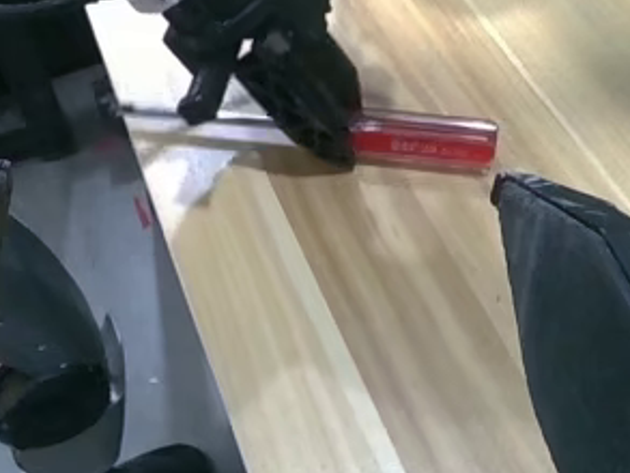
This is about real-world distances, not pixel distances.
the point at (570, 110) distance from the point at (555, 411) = 33.0 cm
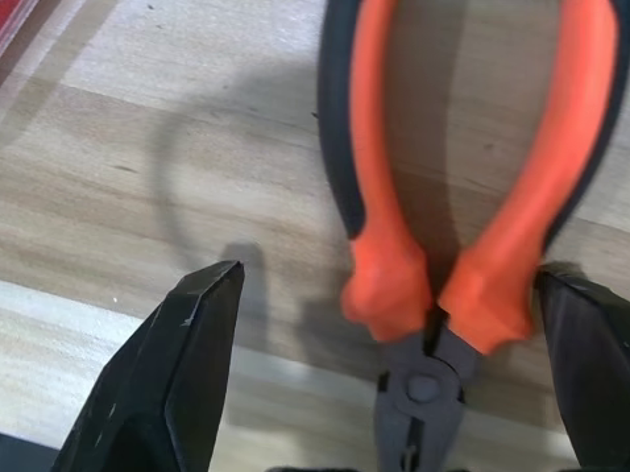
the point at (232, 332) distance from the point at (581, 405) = 7.5 cm
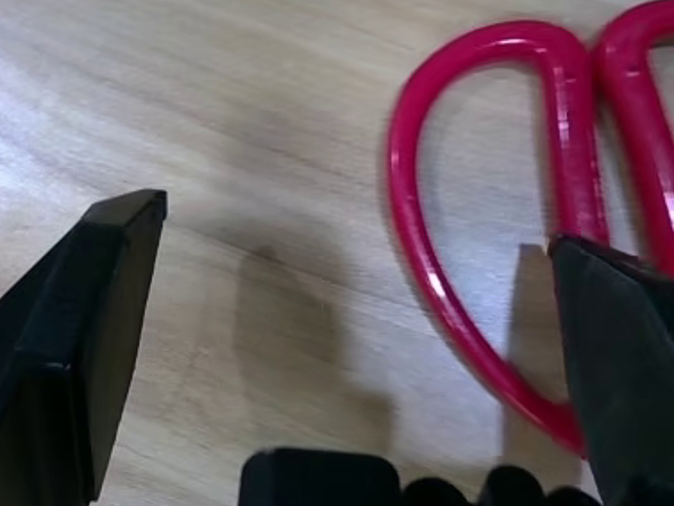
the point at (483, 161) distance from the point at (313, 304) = 4.5 cm
